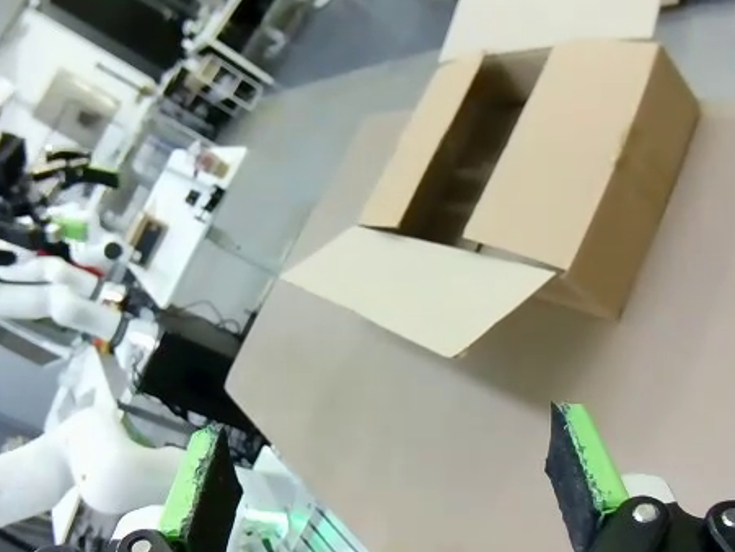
Give me the depth of point [72, 139].
It's 5.55 metres away.
What's the camera's distance to point [338, 111]?
It's 3.53 metres away.
What's the length of the vector from point [359, 38] to point [69, 342]?
2.71 metres or so.
Work out how far point [137, 65] is from the camera's viewpoint.
It's 5.89 metres away.
Measure the straight-line distance from point [338, 111] to point [26, 276].
Roughly 2.28 metres in a straight line.
